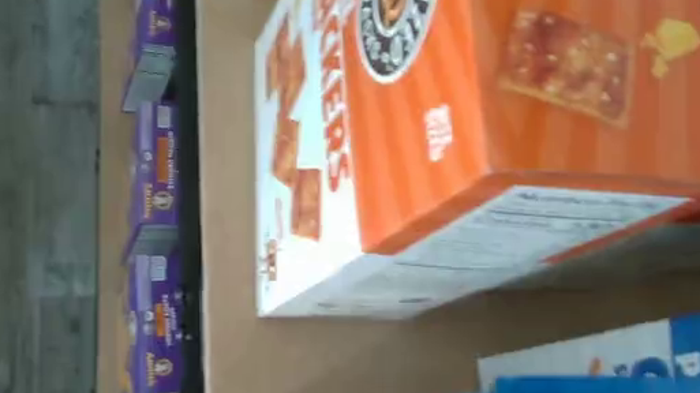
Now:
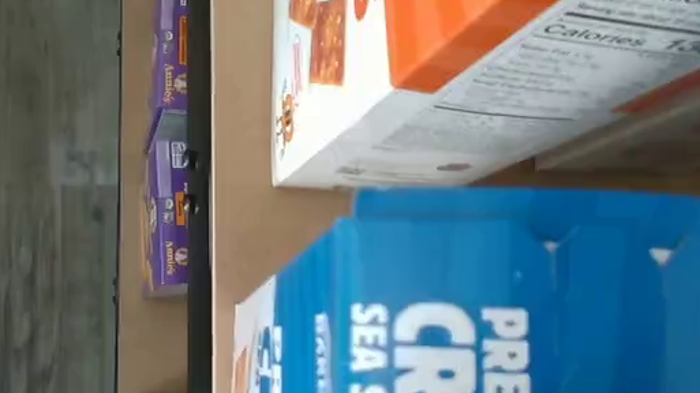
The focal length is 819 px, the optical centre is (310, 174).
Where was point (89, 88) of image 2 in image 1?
[67, 202]
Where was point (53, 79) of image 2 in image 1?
[33, 195]
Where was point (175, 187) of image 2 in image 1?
[154, 299]
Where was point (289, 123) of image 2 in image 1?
[273, 265]
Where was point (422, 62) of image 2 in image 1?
[385, 236]
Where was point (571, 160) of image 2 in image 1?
[516, 285]
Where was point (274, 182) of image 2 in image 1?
[260, 313]
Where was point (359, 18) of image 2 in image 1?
[332, 190]
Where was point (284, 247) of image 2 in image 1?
[271, 372]
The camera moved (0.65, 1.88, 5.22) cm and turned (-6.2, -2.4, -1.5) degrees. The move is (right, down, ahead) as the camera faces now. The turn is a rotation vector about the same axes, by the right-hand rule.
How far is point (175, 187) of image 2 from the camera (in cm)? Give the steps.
Match in image 1: (154, 299)
Lens distortion: small
Corrected for the turn = (154, 299) rotated by (6.2, 2.4, 1.5) degrees = (189, 205)
Shift in y = 205 − 187 = 18 px
Pixels from centre = 205 − 174 = 31 px
Depth = (focal length × move down − pixels from centre × move ahead) ÷ shift = (819 × 1.88 − 31 × 5.22) ÷ 18 = (1539.72 − 161.82) ÷ 18 = 1377.9 ÷ 18 = 76.6 cm
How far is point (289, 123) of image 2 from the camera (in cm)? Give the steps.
Match in image 1: (273, 265)
Lens distortion: small
Corrected for the turn = (273, 265) rotated by (6.2, 2.4, 1.5) degrees = (306, 175)
Shift in y = 175 − 123 = 52 px
Pixels from centre = 175 − 174 = 1 px
Depth = (focal length × move down − pixels from centre × move ahead) ÷ shift = (819 × 1.88 − 1 × 5.22) ÷ 52 = (1539.72 − 5.22) ÷ 52 = 1534.5 ÷ 52 = 29.5 cm
